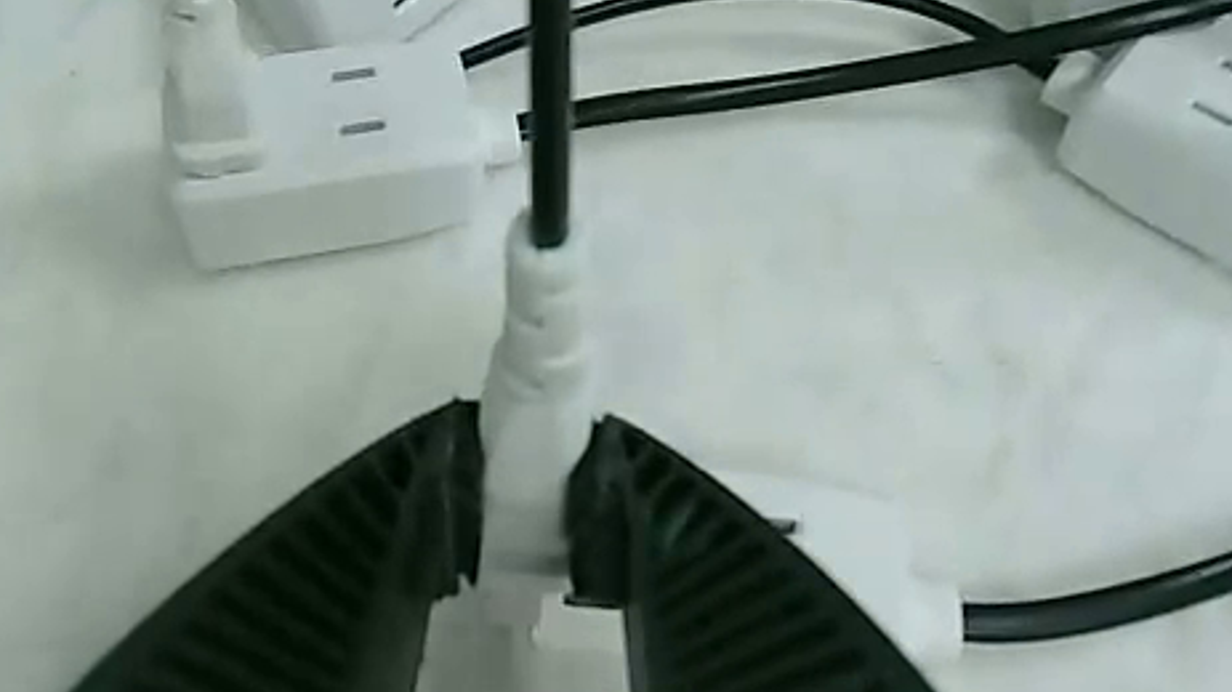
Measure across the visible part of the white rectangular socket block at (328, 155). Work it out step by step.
Physical size: about 3.1 cm
Edges: (312, 52), (344, 249)
Apparent size = sqrt((344 - 312)^2 + (249 - 52)^2) = 200 px
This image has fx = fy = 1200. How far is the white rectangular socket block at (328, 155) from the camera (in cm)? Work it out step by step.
Depth = focal length * physical size / apparent size = 1200 * 3.1 / 200 = 18.6 cm
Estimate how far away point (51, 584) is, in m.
0.162
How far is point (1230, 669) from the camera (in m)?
0.157
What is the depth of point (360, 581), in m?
0.107
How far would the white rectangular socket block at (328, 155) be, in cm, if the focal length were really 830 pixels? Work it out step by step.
Depth = focal length * physical size / apparent size = 830 * 3.1 / 200 = 12.9 cm
